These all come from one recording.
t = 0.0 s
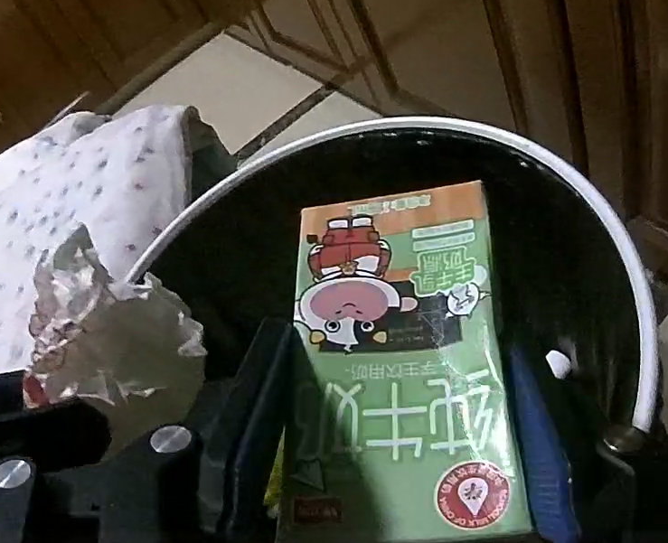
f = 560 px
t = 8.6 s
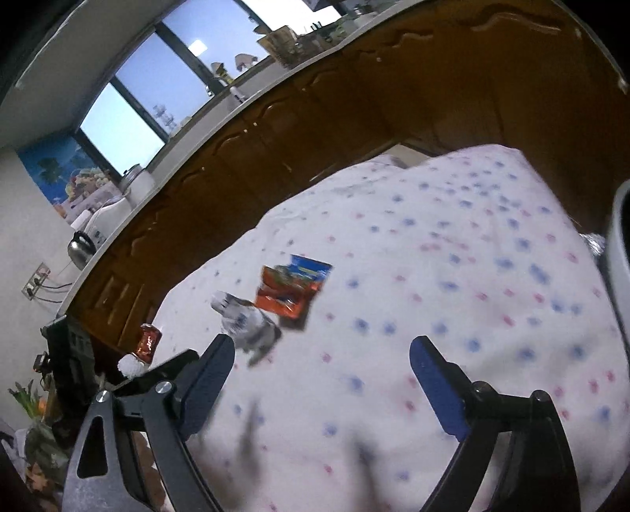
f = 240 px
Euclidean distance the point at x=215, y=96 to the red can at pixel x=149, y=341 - 1.88 metres
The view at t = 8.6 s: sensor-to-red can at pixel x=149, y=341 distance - 0.45 metres
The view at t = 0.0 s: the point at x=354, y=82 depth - 0.99 metres
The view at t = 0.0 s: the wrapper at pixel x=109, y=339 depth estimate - 0.14 metres
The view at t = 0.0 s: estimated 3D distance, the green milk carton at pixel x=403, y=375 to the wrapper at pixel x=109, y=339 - 0.08 metres
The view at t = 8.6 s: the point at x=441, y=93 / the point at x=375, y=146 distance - 0.80 metres
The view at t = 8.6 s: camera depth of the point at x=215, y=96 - 1.42 metres
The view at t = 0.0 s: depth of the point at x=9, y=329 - 0.30 metres
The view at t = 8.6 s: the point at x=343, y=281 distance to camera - 0.25 metres
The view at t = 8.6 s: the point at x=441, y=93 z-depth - 0.62 metres
